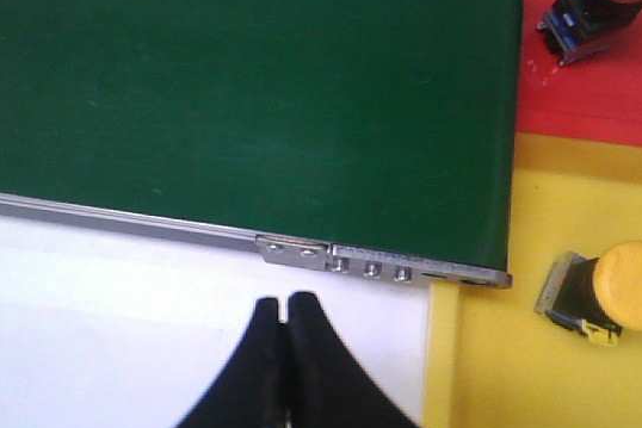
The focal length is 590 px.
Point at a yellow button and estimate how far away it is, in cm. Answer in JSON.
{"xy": [631, 272], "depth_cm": 24.8}
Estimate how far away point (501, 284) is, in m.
0.257
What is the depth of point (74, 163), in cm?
27.3
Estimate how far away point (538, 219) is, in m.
0.328
